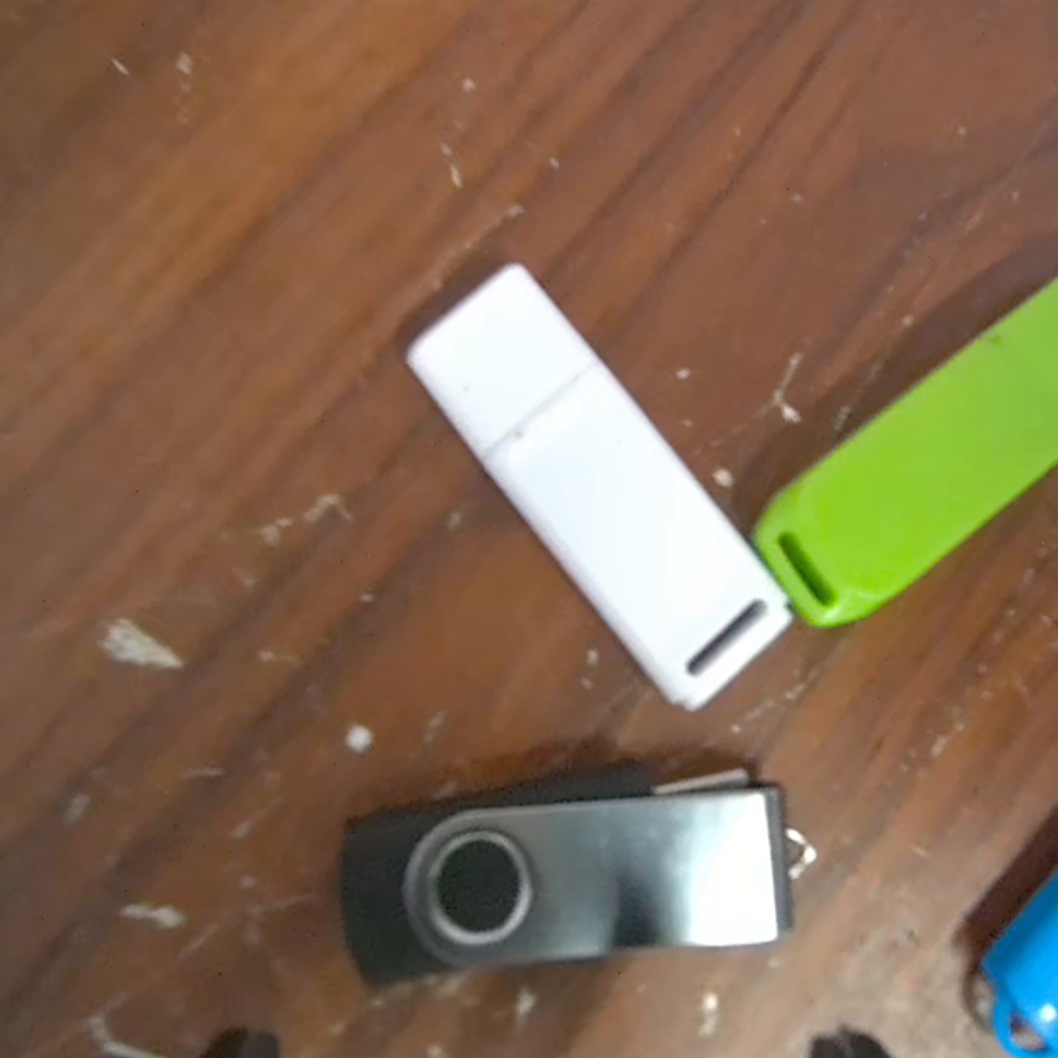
How far into the scene is the green flash drive at x=1046, y=375, counting from the camera, in inches? Format: JSON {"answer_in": 5.1}
Find the true width of the white flash drive at x=575, y=456. (Unit: inches) Format: JSON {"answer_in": 0.8}
Tell me how long the white flash drive at x=575, y=456 is, end to end. (Unit: inches) Format: JSON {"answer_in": 2.1}
